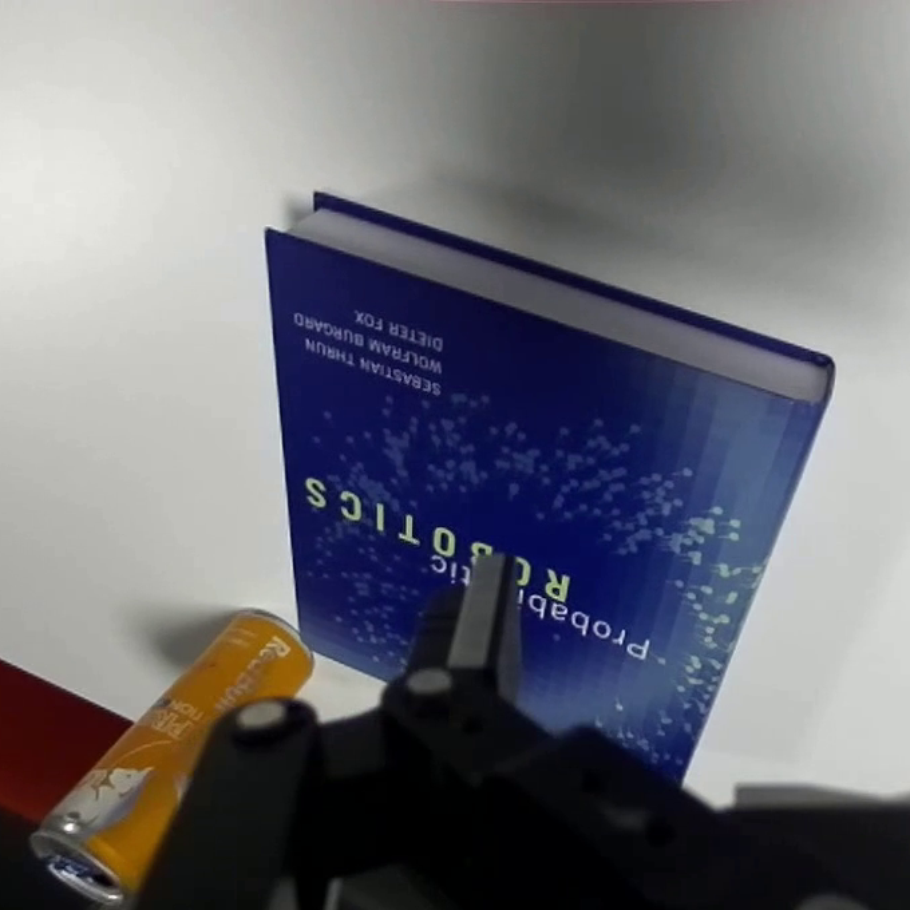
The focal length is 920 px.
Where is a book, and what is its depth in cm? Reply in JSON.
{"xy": [531, 416], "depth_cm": 32.9}
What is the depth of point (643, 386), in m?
0.31
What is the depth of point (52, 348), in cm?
46.4
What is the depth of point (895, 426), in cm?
31.7
